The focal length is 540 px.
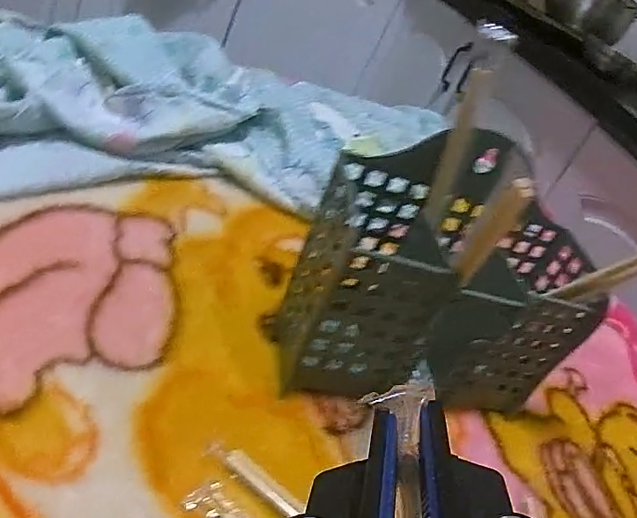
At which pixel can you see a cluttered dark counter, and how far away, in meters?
[538, 39], 0.885 meters

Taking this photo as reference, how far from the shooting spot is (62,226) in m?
0.346

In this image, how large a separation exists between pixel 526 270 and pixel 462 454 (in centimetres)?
13.9

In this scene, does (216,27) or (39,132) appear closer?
(39,132)

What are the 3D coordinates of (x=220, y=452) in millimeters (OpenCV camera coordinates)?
(-53, 98, 264)

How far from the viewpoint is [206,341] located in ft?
1.047

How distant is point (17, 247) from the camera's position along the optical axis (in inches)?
12.45

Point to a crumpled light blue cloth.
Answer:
[65, 99]

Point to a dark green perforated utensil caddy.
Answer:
[435,301]

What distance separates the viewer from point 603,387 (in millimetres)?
431

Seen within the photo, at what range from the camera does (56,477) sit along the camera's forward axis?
8.66 inches

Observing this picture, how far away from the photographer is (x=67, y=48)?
0.457 metres

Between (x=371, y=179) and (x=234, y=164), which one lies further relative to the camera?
(x=234, y=164)

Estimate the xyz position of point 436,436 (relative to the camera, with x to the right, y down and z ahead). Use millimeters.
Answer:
(23, 35, 102)

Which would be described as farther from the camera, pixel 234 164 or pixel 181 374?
pixel 234 164

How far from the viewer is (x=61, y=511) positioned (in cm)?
20.8

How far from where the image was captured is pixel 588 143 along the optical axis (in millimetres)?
753

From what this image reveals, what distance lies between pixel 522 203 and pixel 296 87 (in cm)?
53.4

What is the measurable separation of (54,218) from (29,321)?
0.095m

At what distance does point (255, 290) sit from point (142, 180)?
0.138 m
